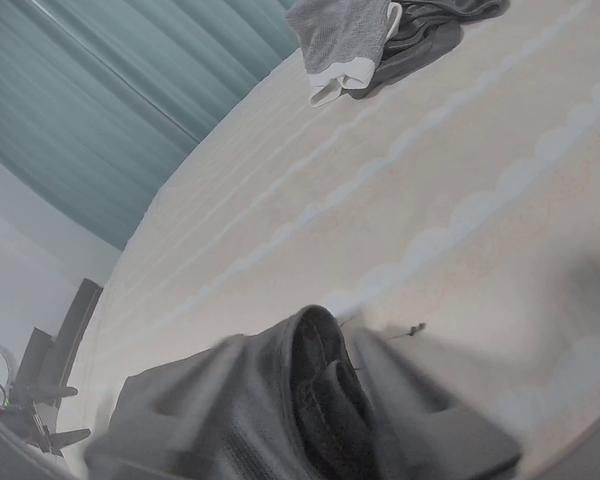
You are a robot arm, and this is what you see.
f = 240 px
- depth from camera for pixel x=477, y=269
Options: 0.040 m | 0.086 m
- 0.086 m
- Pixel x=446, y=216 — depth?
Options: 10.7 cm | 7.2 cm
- 10.7 cm
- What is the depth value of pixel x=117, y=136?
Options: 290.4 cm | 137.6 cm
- 137.6 cm
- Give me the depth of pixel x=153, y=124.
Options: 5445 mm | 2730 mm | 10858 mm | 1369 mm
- 1369 mm
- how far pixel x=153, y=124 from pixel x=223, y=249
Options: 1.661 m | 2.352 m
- 1.661 m
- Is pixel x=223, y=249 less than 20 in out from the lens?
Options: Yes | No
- Yes
